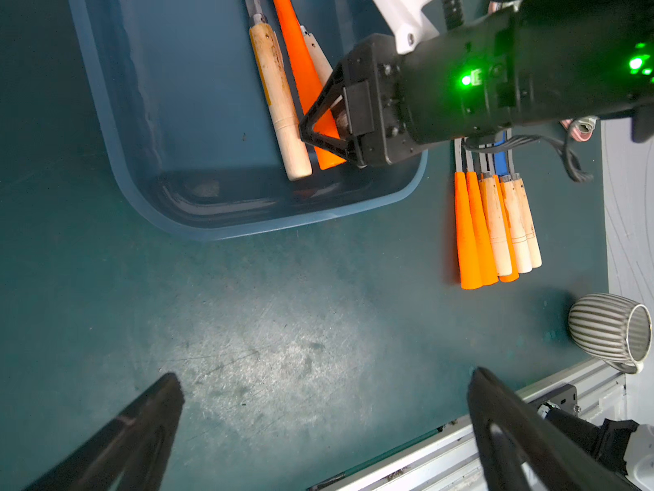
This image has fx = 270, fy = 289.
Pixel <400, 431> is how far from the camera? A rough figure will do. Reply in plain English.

Pixel <400, 431> lies at roughly 13 inches from the camera.

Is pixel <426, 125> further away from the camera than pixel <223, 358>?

No.

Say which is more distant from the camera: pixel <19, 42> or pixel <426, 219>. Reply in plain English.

In terms of distance to the camera, between pixel <19, 42> and pixel <426, 219> the larger belongs to pixel <426, 219>.

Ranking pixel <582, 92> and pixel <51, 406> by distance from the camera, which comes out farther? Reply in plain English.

Between pixel <582, 92> and pixel <51, 406>, the greater distance from the camera belongs to pixel <51, 406>.

